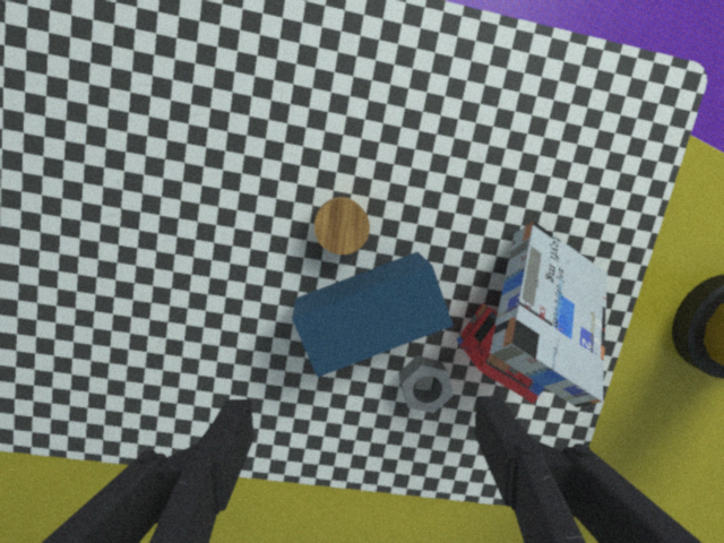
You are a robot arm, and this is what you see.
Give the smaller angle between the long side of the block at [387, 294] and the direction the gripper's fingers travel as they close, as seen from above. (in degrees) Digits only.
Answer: 20
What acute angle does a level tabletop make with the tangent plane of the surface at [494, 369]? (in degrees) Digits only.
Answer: 0
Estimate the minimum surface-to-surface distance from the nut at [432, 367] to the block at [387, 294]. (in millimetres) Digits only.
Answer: 37
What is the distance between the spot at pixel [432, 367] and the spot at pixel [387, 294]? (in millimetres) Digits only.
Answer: 90
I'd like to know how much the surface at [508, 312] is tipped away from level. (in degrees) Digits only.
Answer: 90
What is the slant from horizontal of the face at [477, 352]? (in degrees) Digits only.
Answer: 90
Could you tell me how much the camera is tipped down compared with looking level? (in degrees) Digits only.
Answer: 76
